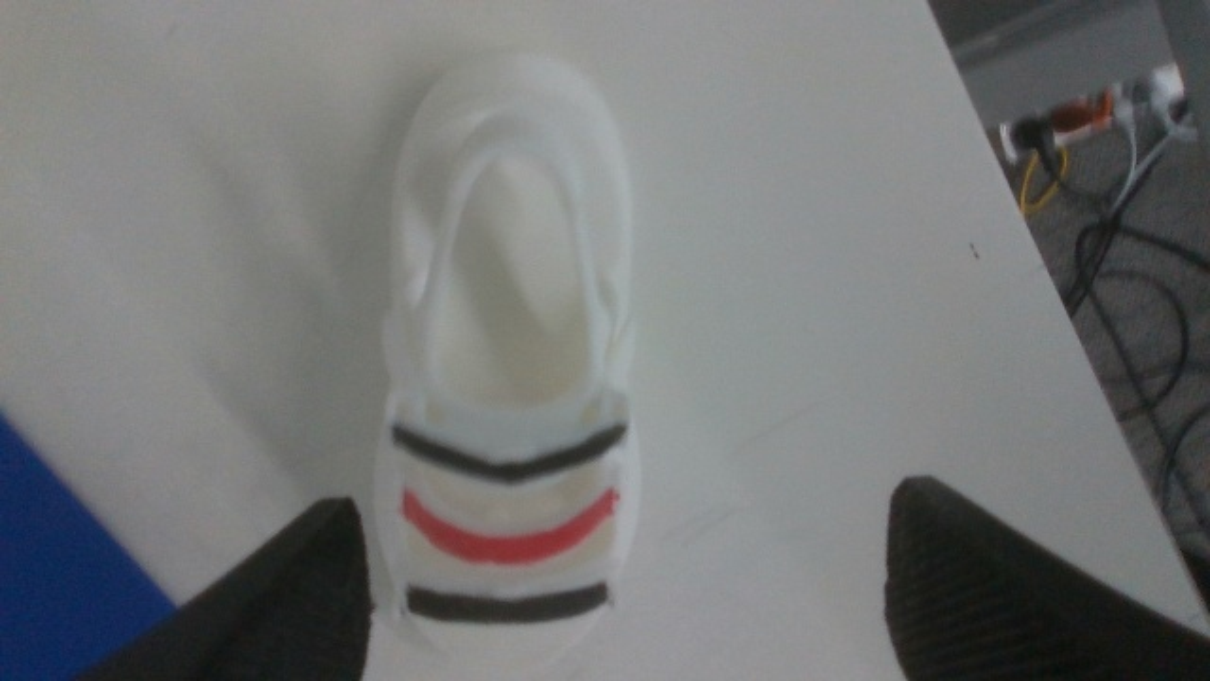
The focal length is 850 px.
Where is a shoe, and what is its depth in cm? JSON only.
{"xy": [507, 360], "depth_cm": 18.4}
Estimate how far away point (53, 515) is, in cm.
19.5
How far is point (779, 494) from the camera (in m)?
0.204
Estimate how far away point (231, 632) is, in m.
0.085
